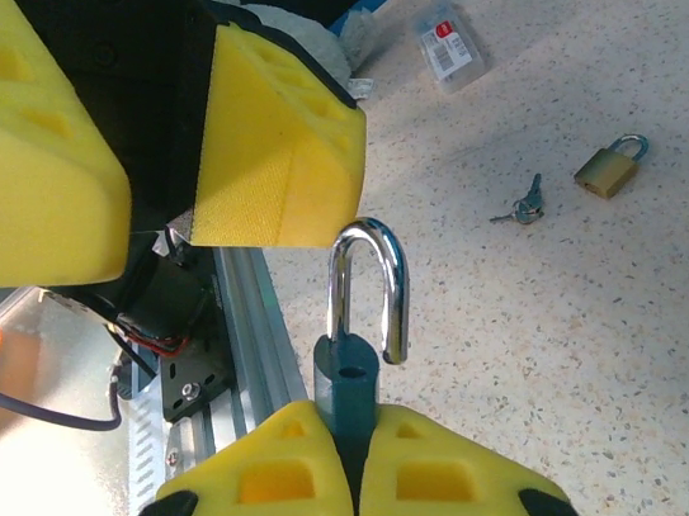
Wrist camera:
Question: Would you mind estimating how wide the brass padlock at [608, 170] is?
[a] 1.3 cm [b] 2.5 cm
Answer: b

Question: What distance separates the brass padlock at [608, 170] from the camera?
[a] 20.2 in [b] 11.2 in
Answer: b

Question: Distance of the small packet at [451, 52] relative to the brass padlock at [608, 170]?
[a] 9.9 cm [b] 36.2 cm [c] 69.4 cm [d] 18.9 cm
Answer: d

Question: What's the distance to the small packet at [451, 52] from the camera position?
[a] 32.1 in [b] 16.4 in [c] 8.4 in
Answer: b

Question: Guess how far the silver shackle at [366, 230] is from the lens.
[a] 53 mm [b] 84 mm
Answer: b

